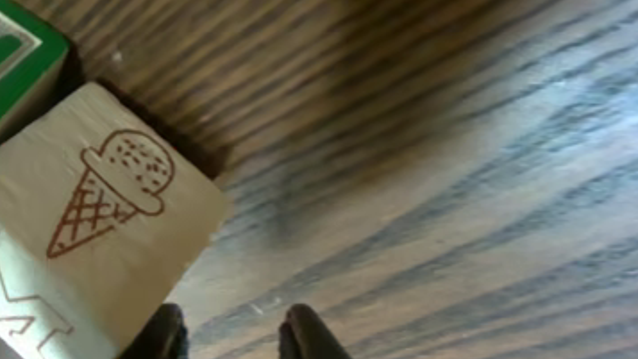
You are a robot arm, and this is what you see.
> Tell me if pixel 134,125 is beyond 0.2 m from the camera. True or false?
false
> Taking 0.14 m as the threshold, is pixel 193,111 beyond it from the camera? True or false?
false
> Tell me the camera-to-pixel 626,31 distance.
around 0.069 m
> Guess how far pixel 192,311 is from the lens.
around 0.132 m
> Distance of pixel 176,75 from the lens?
around 0.086 m
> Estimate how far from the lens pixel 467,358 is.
around 0.120 m
